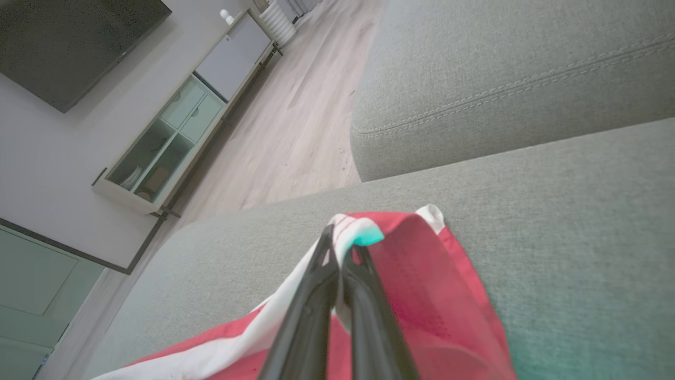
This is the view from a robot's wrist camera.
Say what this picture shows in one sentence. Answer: A dark gripper is pinching a piece of red and white fabric on a grey upholstered sofa in a room with a wall-mounted screen.
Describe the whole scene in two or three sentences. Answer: The tilted view shows a grey fabric sofa with a red and white cloth on it, held between the dark fingers of a gripper. Beyond the sofa is a pale wood-look floor, with a low cabinet along a light wall and a dark screen mounted above it. Part of a pale green panelled surface is visible at the lower left.
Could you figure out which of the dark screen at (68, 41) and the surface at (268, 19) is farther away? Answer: the surface at (268, 19)
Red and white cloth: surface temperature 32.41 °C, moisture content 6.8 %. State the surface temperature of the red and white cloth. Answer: The surface temperature of the red and white cloth is 32.41 °C.
